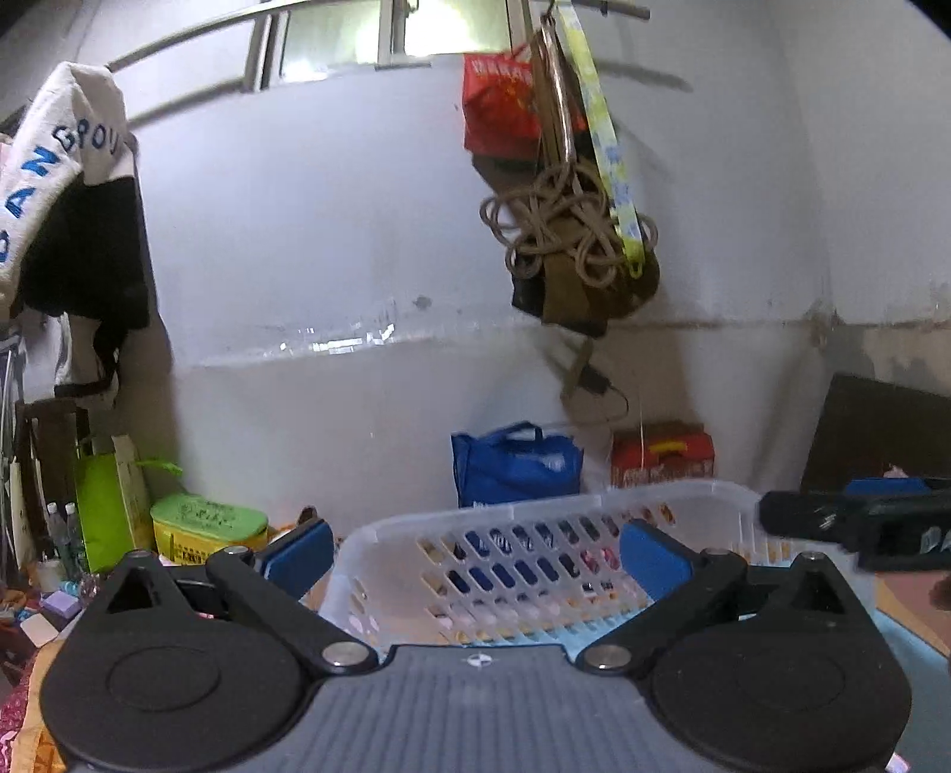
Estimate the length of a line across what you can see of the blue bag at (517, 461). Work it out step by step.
Actual size: about 26.9 cm
Edges: (454, 469), (584, 454)
Apparent size = sqrt((584 - 454)^2 + (469 - 454)^2) = 131 px
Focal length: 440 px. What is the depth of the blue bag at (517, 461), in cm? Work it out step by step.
Depth = focal length * actual size / apparent size = 440 * 26.9 / 131 = 90.4 cm
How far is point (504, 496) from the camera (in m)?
0.858
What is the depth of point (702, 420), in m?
1.015
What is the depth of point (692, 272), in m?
0.942
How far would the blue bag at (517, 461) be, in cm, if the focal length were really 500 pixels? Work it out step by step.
Depth = focal length * actual size / apparent size = 500 * 26.9 / 131 = 102.7 cm
